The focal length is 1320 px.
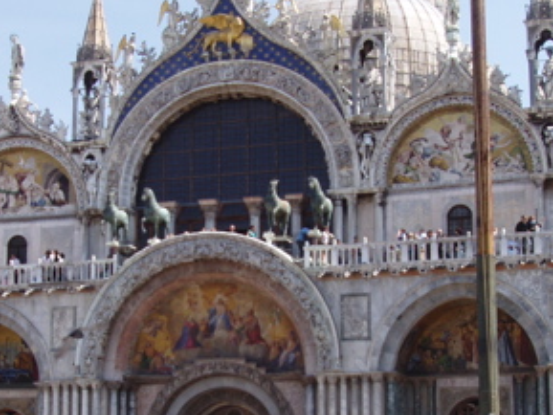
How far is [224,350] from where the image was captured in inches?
1383

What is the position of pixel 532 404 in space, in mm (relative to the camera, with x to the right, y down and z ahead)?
(6377, 4902, 32889)

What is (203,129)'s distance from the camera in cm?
3815

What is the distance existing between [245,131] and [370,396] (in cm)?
917

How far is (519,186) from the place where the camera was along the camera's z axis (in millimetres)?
35088

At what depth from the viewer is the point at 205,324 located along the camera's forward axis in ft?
116

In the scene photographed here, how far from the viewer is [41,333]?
35.5 m

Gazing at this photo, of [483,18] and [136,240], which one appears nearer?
[483,18]

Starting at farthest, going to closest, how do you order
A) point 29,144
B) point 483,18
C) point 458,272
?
point 29,144 > point 458,272 > point 483,18

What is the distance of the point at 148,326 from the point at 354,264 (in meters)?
6.09

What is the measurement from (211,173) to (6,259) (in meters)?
6.63

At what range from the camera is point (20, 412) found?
37631 millimetres

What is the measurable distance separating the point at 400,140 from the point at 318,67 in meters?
3.07

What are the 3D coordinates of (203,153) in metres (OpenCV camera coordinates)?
(-2.08, -1.53, 37.96)

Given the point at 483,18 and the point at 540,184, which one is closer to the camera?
the point at 483,18

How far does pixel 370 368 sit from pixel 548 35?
410 inches

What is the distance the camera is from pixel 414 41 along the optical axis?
1980 inches

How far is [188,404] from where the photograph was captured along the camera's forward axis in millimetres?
35294

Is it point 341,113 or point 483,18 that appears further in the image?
point 341,113

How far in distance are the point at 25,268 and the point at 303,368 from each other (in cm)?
813

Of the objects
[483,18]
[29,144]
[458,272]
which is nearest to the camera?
[483,18]

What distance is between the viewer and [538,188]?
3475cm

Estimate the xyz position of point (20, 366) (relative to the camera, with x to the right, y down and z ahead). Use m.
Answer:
(-7.36, 4.55, 37.65)
